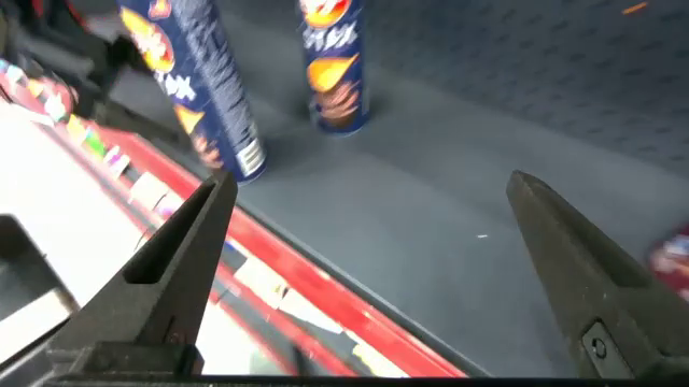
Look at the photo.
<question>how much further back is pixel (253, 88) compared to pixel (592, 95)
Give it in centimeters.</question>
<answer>14.3 centimetres</answer>
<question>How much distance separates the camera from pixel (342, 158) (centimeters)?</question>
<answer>39.4 centimetres</answer>
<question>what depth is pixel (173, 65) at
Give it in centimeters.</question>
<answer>26.2 centimetres</answer>
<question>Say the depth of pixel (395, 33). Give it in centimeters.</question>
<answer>45.6 centimetres</answer>
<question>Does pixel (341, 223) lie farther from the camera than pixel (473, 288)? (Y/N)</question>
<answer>Y</answer>
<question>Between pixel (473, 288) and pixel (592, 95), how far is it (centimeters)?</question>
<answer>24.4 centimetres</answer>
